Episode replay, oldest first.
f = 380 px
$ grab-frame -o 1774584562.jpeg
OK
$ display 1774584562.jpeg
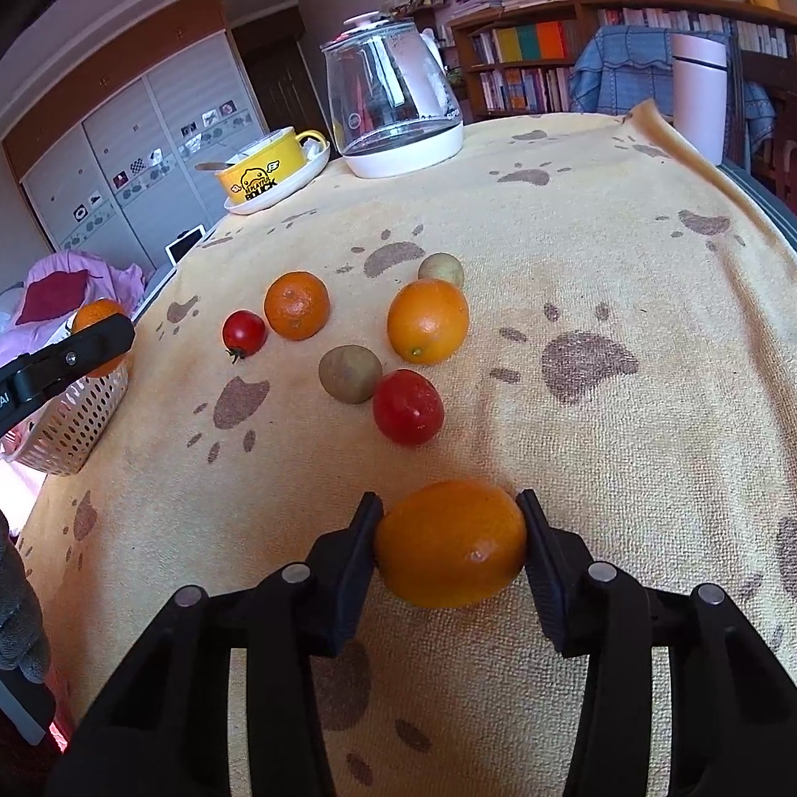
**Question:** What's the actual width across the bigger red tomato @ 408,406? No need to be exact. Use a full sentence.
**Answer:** Side to side, the width of the bigger red tomato @ 408,406 is about 3 centimetres.

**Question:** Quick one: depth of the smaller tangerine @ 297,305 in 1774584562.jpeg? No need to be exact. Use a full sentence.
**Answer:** The range from the camera to the smaller tangerine @ 297,305 in 1774584562.jpeg is 20 centimetres.

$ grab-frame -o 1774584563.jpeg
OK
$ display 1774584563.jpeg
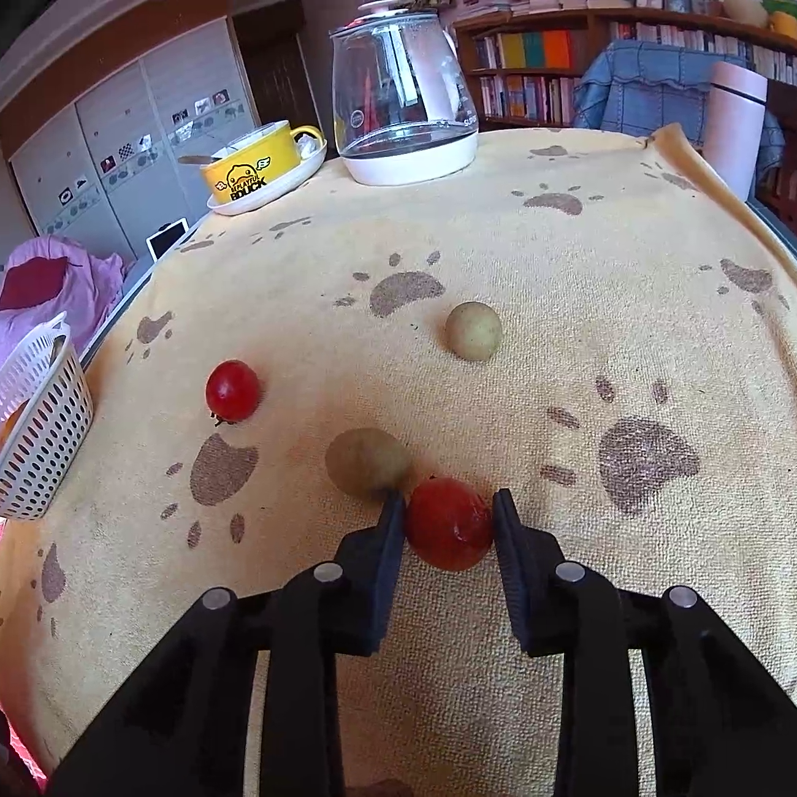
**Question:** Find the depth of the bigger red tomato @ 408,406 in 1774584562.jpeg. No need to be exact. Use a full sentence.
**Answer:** The estimated depth of the bigger red tomato @ 408,406 in 1774584562.jpeg from the camera is 14 centimetres.

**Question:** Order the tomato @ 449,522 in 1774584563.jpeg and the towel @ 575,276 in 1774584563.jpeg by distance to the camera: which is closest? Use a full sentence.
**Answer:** Of the two, the tomato @ 449,522 in 1774584563.jpeg and the towel @ 575,276 in 1774584563.jpeg, the one nearest the camera is the tomato.

